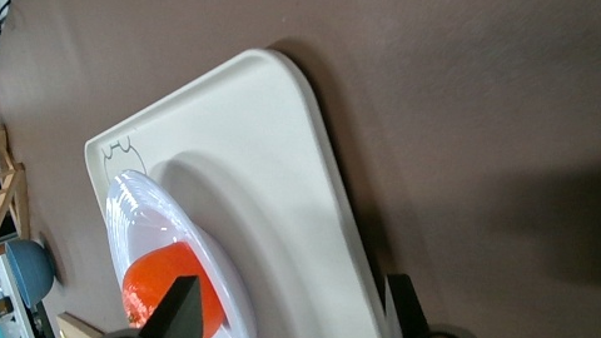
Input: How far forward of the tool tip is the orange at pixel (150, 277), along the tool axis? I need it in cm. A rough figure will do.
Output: 15 cm
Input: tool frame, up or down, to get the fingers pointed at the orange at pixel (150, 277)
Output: Down
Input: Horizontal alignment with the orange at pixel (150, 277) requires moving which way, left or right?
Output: Left
